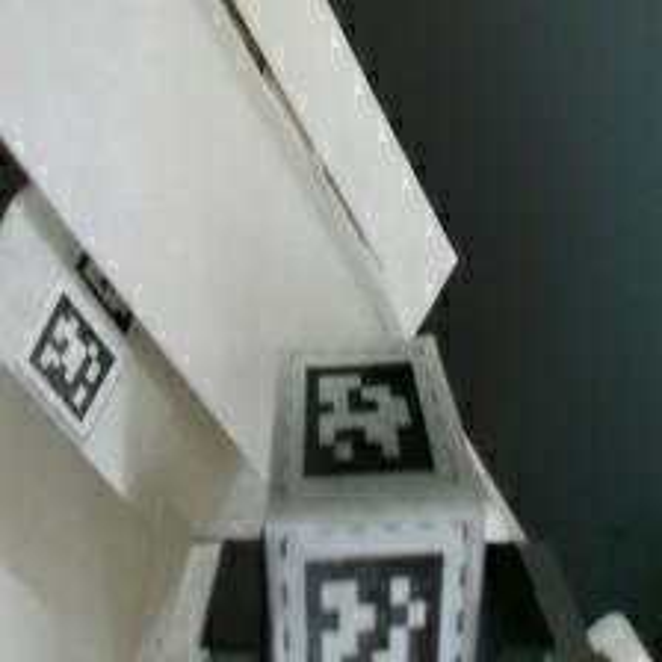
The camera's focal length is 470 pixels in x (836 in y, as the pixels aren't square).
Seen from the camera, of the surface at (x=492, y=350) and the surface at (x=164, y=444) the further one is the surface at (x=492, y=350).
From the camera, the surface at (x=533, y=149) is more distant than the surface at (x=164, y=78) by 12.1 cm.
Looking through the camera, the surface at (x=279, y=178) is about 8.6 cm away.
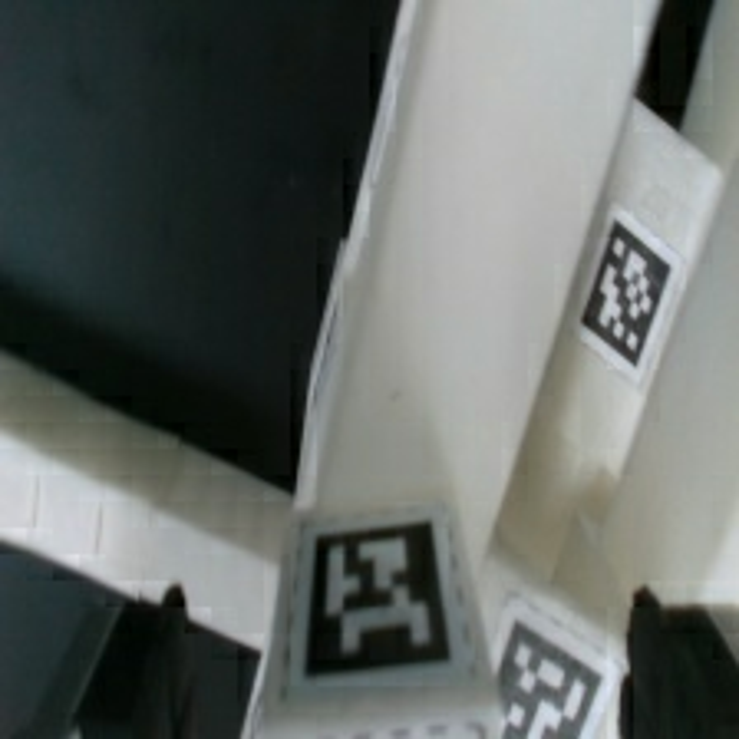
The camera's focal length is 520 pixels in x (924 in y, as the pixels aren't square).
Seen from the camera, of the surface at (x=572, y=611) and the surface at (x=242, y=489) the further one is the surface at (x=242, y=489).
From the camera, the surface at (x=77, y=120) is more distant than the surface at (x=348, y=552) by 9.4 cm.
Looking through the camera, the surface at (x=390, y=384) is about 8.8 cm away.
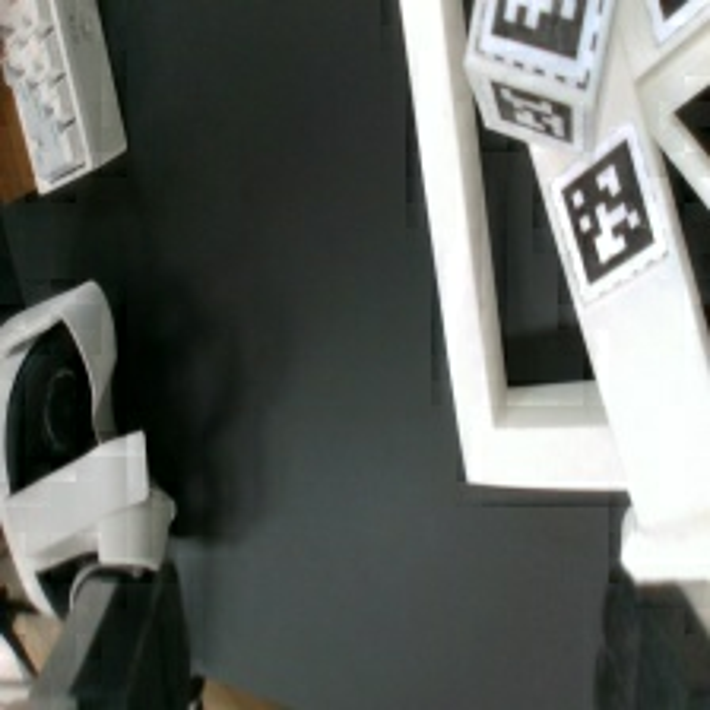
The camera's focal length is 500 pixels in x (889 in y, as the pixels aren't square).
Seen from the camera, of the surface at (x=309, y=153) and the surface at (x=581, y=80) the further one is the surface at (x=309, y=153).
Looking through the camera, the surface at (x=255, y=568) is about 45.1 cm away.
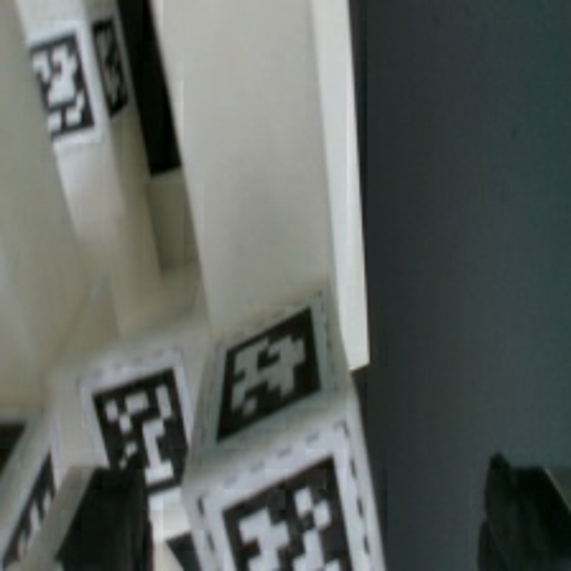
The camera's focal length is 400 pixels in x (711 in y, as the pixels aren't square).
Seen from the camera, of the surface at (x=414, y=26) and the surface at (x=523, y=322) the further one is the surface at (x=523, y=322).
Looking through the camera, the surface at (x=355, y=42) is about 18.0 cm away.
